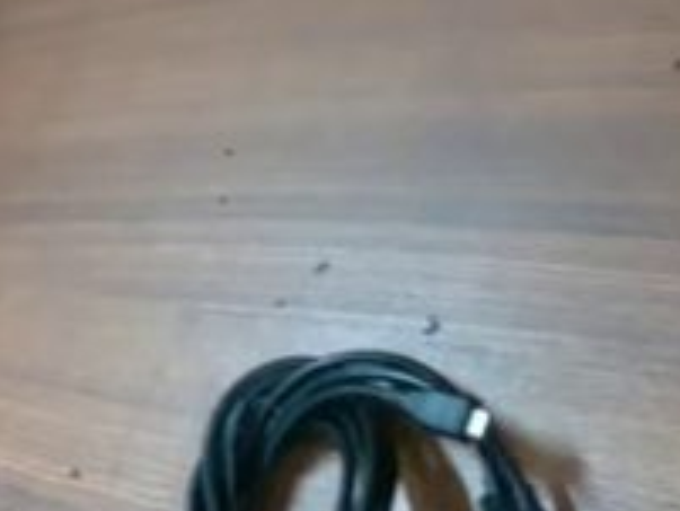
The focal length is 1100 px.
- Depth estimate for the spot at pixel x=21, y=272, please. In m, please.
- 0.612 meters
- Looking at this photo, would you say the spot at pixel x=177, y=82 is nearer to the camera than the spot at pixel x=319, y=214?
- no
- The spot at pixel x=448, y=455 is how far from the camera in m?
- 0.395 meters
